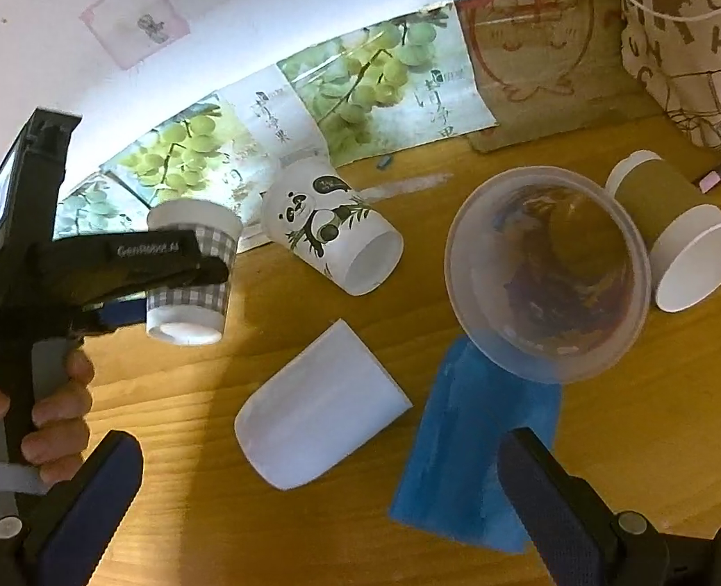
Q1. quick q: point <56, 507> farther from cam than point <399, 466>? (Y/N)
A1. N

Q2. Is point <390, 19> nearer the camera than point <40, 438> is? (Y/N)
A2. N

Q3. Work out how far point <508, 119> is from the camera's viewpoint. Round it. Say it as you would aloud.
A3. thirty-three centimetres

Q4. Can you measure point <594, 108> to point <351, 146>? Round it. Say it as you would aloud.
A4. twenty-three centimetres

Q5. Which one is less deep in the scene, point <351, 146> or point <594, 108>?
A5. point <594, 108>

